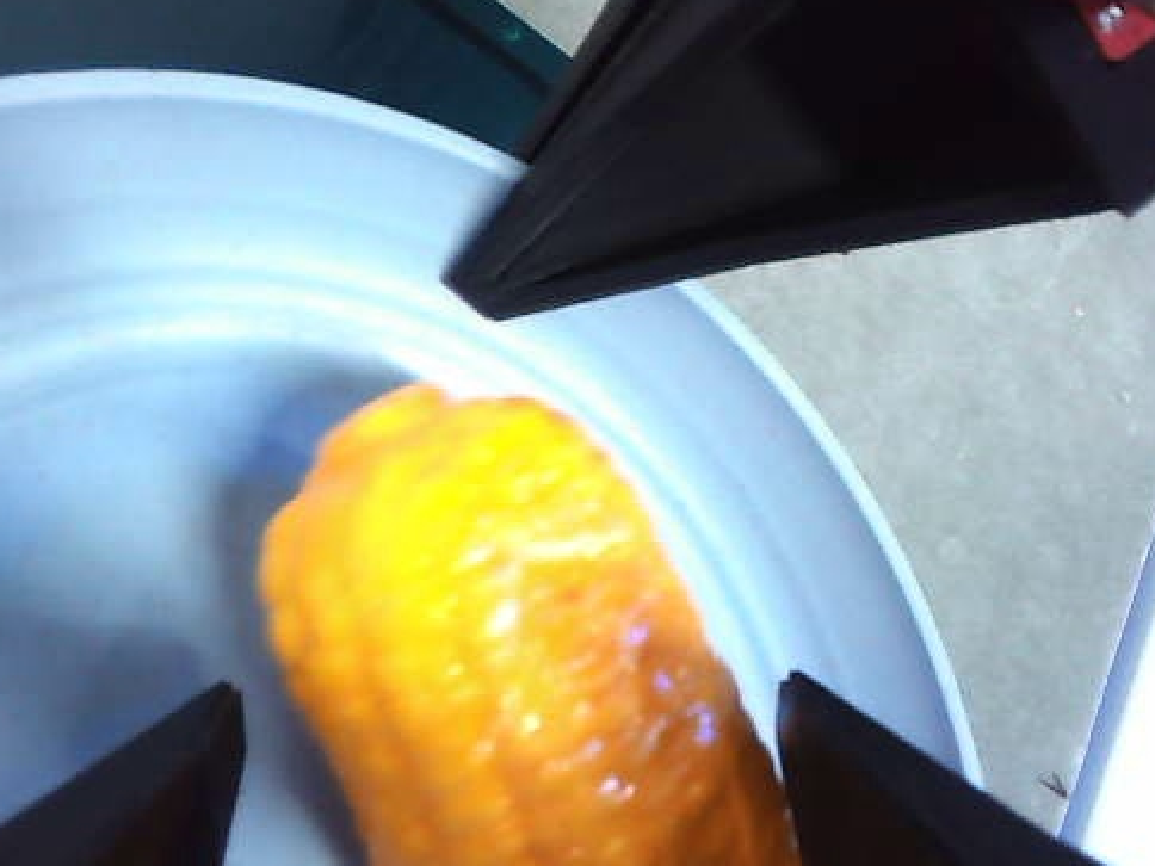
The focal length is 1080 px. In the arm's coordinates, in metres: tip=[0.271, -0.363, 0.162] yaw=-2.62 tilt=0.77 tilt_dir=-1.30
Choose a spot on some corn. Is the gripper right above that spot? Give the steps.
Corn: at (514, 695)
Going straight down, the gripper lands at: (523, 707)
Offset right in the image: about -0.003 m
Offset up in the image: about 0.001 m
Image right, in the arm's axes = (cos(yaw), sin(yaw)) = (cos(-2.62), sin(-2.62)) = (-0.867, -0.498)
Image up, in the arm's axes = (-sin(yaw), cos(yaw)) = (0.498, -0.867)
Move = offset right * image right + offset up * image up = -0.003 * (-0.867, -0.498) + 0.001 * (0.498, -0.867) = (0.003, 0.001) m
New position = tip + move = (0.271, -0.363) + (0.003, 0.001) = (0.274, -0.362) m
Length of the move = sqrt(0.003^2 + 0.001^2) = 0.003 m
Lined up (within 0.02 m)? 0.003 < 0.02, so yes
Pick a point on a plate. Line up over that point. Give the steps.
Plate: at (63, 316)
Going straight down, the gripper lands at: (523, 707)
Offset right in the image: about -0.061 m
Offset up in the image: about 0.060 m
Image right, in the arm's axes = (cos(yaw), sin(yaw)) = (cos(-2.62), sin(-2.62)) = (-0.867, -0.498)
Image up, in the arm's axes = (-sin(yaw), cos(yaw)) = (0.498, -0.867)
Move = offset right * image right + offset up * image up = -0.061 * (-0.867, -0.498) + 0.060 * (0.498, -0.867) = (0.083, -0.022) m
New position = tip + move = (0.271, -0.363) + (0.083, -0.022) = (0.354, -0.385) m
Length of the move = sqrt(0.083^2 + (-0.022)^2) = 0.086 m
Lined up before moving (within 0.02 m)? 0.086 >= 0.02, so no
